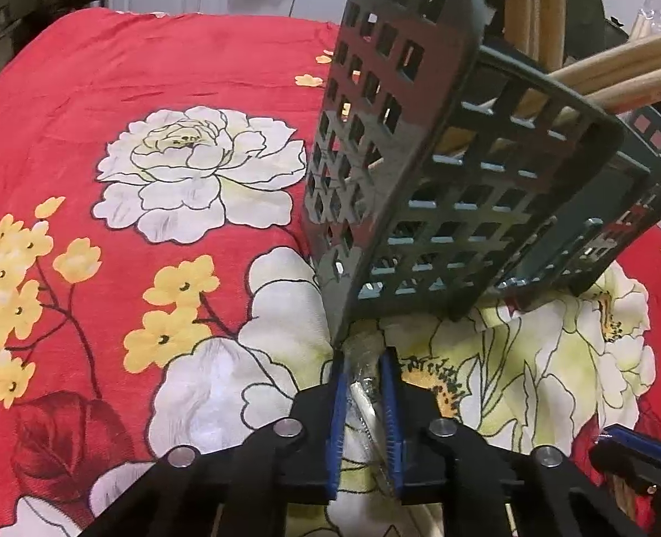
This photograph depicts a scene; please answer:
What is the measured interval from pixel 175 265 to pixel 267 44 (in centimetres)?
26.4

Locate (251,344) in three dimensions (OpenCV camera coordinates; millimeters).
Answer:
(-27, 25, 112)

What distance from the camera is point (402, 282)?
0.11 meters

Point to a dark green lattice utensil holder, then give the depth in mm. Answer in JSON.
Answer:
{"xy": [470, 195], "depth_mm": 84}

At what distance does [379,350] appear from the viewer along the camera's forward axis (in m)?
0.12

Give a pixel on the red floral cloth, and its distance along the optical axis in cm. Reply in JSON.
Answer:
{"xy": [81, 206], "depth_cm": 12.7}

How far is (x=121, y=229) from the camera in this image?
12.6cm

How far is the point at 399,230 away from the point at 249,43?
296mm

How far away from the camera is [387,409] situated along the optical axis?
0.277ft

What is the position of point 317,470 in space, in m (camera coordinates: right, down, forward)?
(-0.004, 0.043, 0.065)

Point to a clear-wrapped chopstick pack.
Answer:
[366, 401]

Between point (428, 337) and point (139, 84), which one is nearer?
point (428, 337)

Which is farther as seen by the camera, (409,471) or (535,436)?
(535,436)

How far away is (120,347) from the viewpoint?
0.10m

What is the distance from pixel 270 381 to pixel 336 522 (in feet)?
0.17

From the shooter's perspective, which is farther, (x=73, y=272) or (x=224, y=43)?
(x=224, y=43)

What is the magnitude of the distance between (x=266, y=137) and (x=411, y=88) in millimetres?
132

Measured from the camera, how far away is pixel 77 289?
107 millimetres

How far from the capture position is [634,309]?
17.5 cm

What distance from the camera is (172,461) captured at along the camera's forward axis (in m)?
0.06
